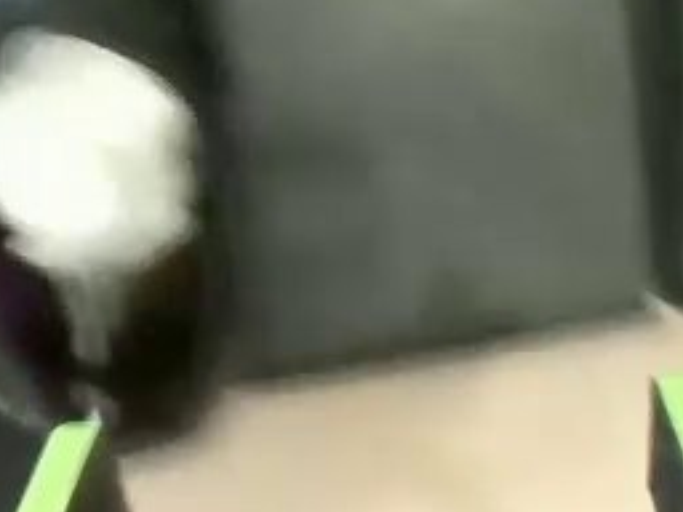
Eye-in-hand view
Question: Checking: how far is the point at [636, 236] from my camera right now (centimeters)?
Answer: 30.9 cm

Question: How much extra distance from the camera does the point at [558, 254] have compared with the point at [89, 166] (centimeters)?
Answer: 7.8 cm

Question: Length of the straight line joining the point at [414, 36] and the point at [220, 457] (centimeters)?
Answer: 18.7 cm

Question: Tell me the distance from the viewpoint to the point at [508, 358]. (in centimeters)
Answer: 37.8 cm

Question: What distance separates the point at [508, 358] from the point at [89, 166] (centimeters)?
Answer: 20.5 cm

Question: How distant is the point at [636, 236] from the point at [348, 38] (centimeters)?
Answer: 11.4 cm

